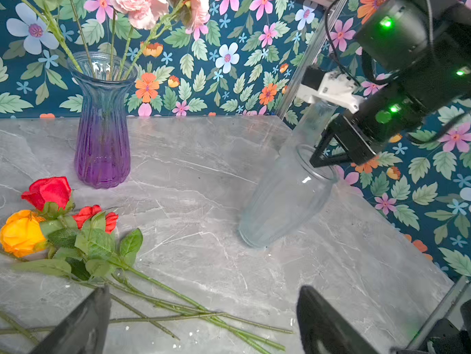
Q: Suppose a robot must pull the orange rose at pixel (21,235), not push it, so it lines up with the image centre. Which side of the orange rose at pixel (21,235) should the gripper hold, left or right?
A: Right.
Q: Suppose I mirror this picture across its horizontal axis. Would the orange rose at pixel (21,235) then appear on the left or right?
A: Left.
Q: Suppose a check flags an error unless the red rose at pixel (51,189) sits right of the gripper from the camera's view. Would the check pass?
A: No.
